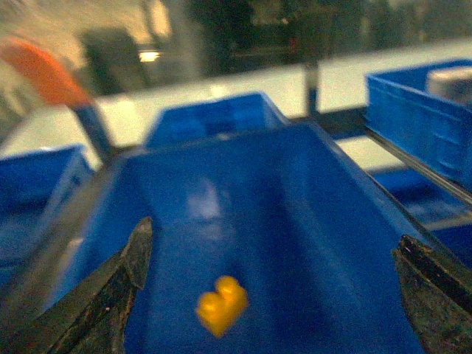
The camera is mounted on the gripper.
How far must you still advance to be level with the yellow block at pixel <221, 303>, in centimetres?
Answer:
About 17.3 centimetres
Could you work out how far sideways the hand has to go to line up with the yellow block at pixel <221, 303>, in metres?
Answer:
0.035 metres to the left
